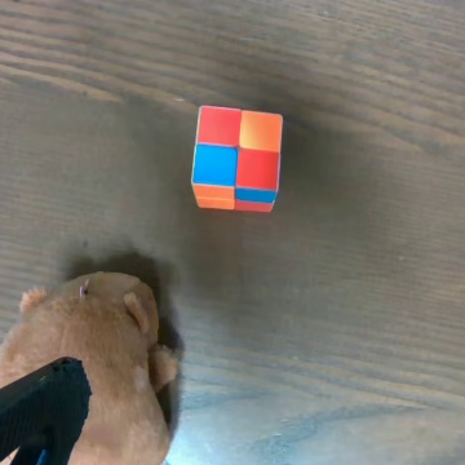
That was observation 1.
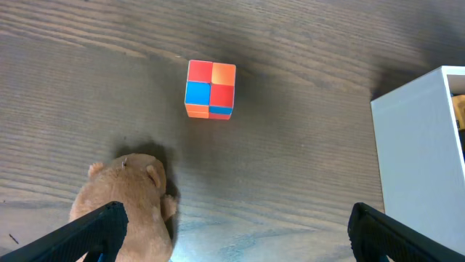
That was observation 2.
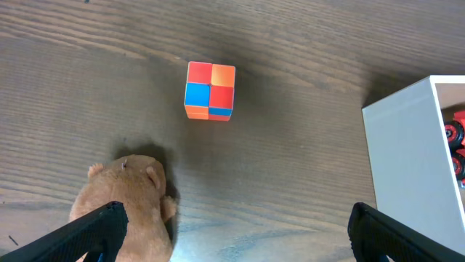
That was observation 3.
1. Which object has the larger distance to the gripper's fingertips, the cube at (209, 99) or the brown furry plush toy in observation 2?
the cube
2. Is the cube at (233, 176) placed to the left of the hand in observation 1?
yes
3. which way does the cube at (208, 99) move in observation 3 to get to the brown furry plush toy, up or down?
down
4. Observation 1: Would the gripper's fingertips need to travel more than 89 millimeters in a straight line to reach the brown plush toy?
yes
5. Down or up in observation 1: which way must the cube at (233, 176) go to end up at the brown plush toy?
down
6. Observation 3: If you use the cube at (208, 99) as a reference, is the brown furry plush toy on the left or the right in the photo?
left
